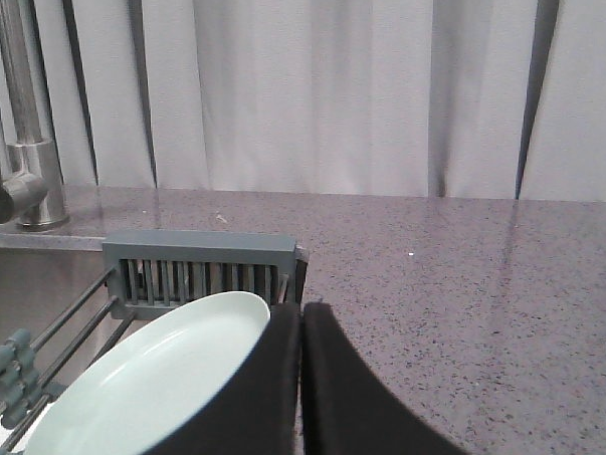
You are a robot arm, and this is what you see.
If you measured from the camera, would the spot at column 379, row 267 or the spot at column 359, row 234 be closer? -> The spot at column 379, row 267.
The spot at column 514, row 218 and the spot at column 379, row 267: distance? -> ~19.2 centimetres.
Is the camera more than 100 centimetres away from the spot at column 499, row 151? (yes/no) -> No.
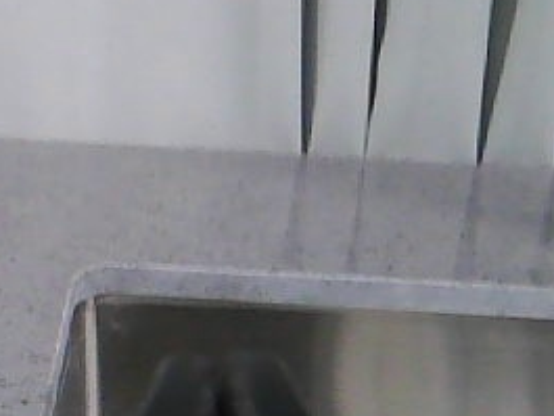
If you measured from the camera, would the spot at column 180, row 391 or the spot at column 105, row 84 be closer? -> The spot at column 180, row 391.
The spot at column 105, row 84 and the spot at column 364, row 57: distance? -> ~16.2 centimetres.
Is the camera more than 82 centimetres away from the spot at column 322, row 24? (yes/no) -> No.
